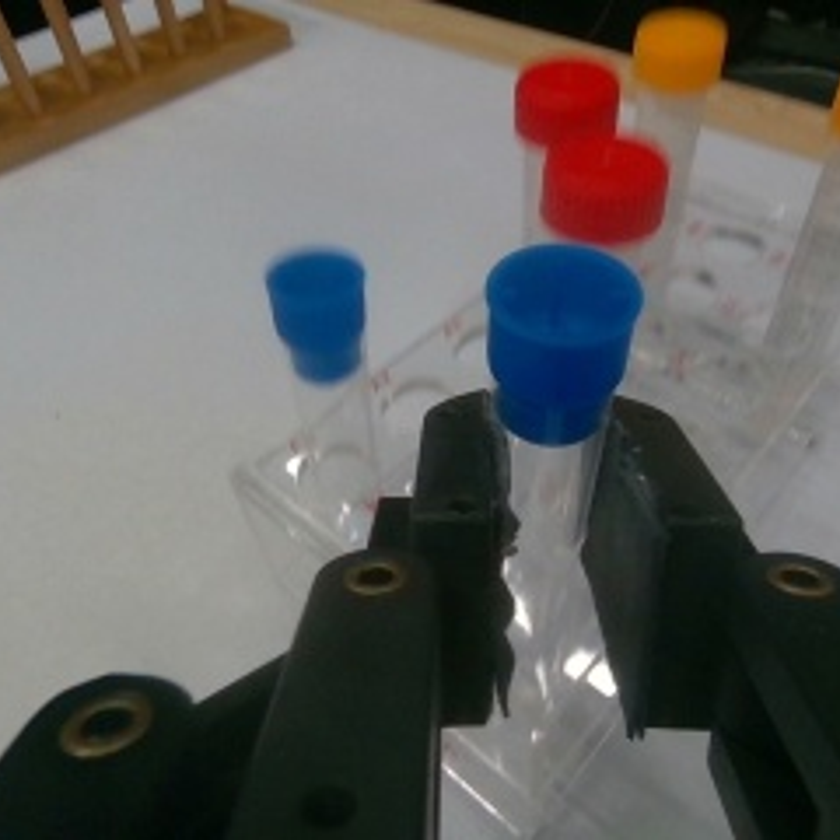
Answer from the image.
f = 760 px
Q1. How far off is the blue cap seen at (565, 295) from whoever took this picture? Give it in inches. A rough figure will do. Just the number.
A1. 3

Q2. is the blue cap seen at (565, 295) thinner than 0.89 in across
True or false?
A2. true

